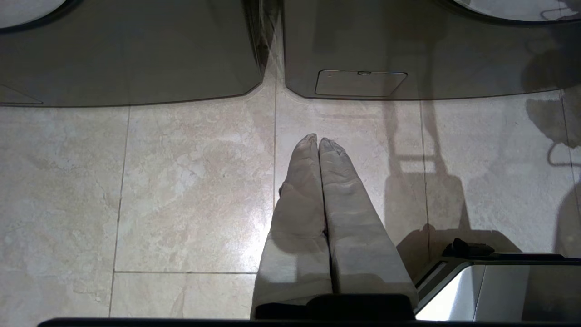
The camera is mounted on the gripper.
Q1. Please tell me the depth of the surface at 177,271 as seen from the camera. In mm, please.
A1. 625 mm

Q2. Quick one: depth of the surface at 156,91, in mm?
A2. 607 mm

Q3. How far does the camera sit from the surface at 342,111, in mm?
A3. 681 mm

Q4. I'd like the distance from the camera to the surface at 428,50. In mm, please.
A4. 470 mm

